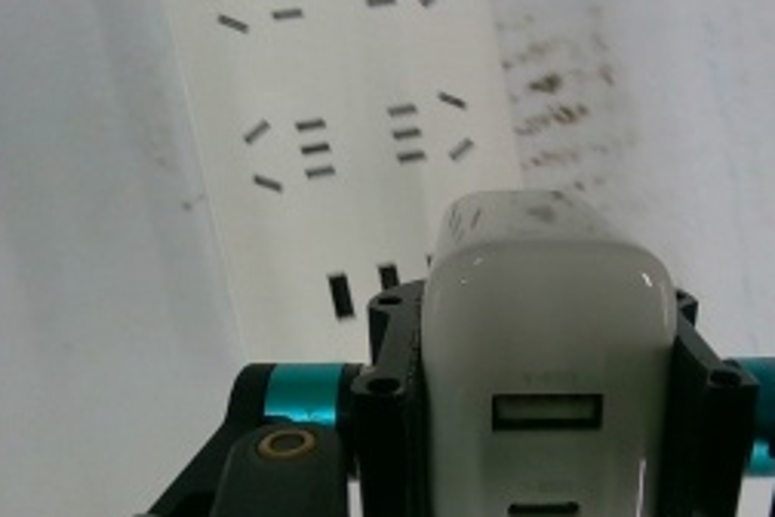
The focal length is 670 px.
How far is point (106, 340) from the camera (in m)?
0.203
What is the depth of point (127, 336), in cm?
20.4
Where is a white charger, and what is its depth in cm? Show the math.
Pixel: (548, 315)
Endpoints: (429, 401), (662, 401)
Apparent span = 662 - 429 = 233 px
Real span ≈ 3.1 cm
Distance from the camera = focal length · real span / apparent span = 670 · 3.1 / 233 = 8.9 cm
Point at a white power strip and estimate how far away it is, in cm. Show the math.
Pixel: (339, 63)
Endpoints: (203, 174), (509, 122)
Apparent span = √((509 - 203)² + (174 - 122)²) = 310 px
Real span ≈ 8.4 cm
Distance from the camera = focal length · real span / apparent span = 670 · 8.4 / 310 = 18.2 cm
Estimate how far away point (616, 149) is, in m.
0.223
